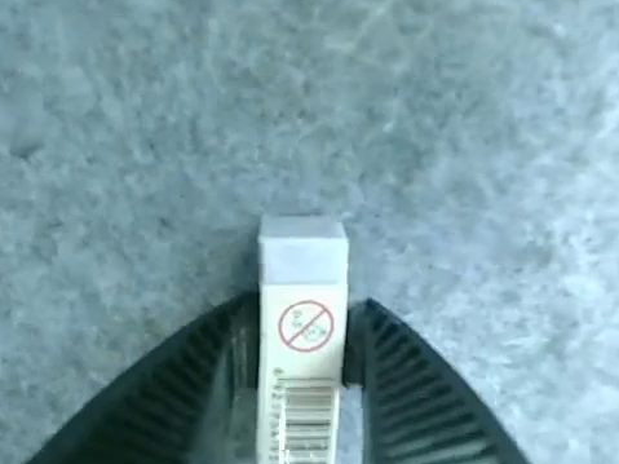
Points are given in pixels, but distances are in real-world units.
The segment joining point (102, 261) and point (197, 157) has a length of 0.03 metres.
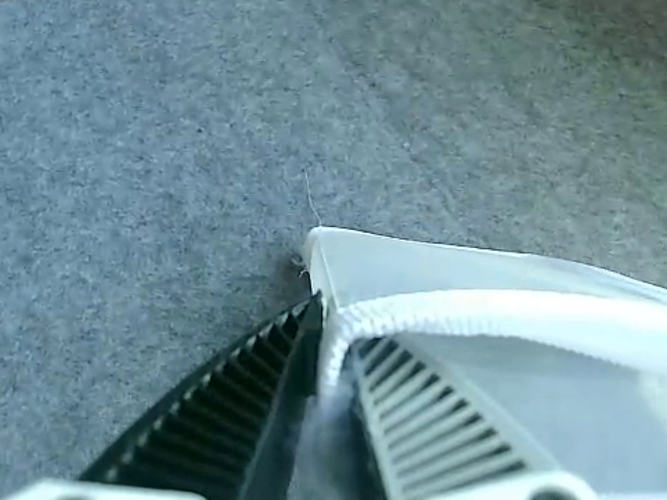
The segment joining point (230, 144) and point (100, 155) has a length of 0.07 metres.
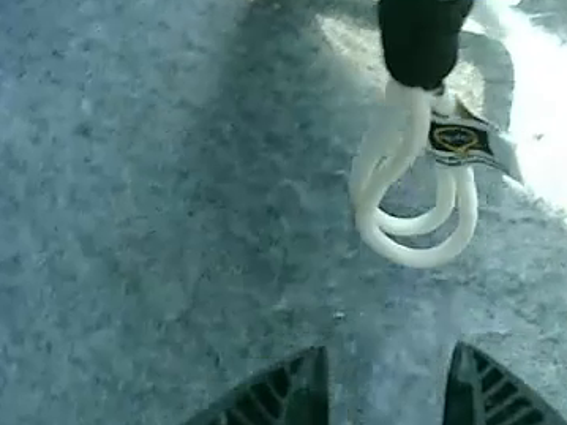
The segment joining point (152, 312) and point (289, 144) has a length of 0.08 metres.
